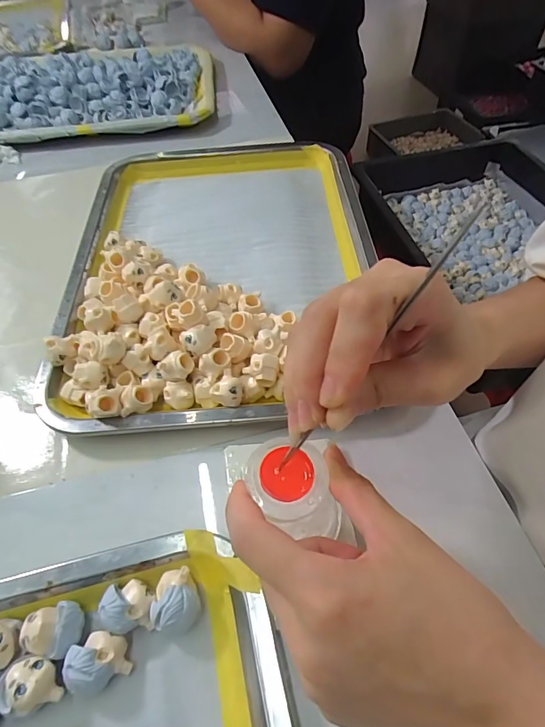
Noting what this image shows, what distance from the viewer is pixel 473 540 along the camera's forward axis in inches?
9.26

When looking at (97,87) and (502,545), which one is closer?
(502,545)

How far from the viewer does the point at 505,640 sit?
0.452ft

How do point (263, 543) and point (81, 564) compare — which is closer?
point (263, 543)

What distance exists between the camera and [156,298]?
303 mm

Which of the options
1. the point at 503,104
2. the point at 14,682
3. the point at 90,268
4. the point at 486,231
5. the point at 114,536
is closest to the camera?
the point at 14,682

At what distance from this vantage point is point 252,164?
0.473m

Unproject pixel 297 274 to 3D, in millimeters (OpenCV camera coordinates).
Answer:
(22, -79, 363)

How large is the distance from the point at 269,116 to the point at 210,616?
72.6 cm

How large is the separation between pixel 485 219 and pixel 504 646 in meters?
0.715

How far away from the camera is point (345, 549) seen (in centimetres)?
18.8

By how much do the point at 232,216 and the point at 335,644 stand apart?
373mm

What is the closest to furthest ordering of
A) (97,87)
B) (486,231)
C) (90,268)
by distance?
(90,268)
(97,87)
(486,231)

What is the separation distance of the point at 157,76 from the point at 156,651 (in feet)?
2.212

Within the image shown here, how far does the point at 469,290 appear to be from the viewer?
2.013 ft

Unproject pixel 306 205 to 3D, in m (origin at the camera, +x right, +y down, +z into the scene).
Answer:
(0.035, -0.163, 0.424)

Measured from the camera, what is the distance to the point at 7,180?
1.791 feet

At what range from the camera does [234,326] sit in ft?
0.969

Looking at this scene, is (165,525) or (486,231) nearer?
(165,525)

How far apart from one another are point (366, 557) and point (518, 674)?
0.185 feet

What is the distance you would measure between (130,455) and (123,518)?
0.141ft

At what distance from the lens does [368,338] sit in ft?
0.479

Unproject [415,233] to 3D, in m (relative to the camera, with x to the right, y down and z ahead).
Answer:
(0.243, -0.221, 0.696)
